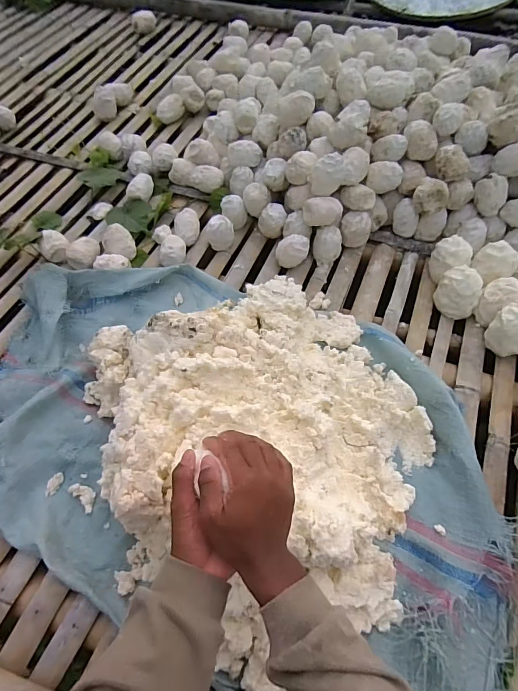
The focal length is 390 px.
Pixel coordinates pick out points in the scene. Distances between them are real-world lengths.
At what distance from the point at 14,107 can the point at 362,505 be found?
1.523m

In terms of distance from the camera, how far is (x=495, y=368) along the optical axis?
800 millimetres

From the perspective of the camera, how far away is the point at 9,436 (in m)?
0.640

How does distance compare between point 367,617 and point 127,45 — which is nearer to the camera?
point 367,617

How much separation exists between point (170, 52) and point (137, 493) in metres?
1.629

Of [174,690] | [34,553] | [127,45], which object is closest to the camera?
[174,690]

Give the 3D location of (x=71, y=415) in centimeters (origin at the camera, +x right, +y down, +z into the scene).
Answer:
(-34.3, 12.9, 70.9)

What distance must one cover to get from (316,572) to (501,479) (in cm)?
37.7

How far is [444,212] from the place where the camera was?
938 mm

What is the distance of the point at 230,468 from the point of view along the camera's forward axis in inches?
15.42

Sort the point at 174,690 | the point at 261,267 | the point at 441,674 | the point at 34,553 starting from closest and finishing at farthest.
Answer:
the point at 174,690 → the point at 441,674 → the point at 34,553 → the point at 261,267

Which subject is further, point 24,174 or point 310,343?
point 24,174

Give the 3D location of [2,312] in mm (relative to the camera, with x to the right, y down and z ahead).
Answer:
(-583, -74, 887)

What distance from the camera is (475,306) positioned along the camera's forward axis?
32.92 inches

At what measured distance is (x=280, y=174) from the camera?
0.923 meters

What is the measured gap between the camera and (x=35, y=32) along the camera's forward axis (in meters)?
1.559

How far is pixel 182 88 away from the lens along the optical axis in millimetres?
1253

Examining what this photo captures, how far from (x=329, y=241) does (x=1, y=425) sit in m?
0.745

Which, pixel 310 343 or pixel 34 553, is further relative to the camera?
pixel 310 343

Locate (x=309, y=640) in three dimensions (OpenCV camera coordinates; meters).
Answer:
(0.042, 0.244, 0.315)

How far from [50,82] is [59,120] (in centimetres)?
22.7

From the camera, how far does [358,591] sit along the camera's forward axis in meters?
0.552

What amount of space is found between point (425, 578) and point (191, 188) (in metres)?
1.013
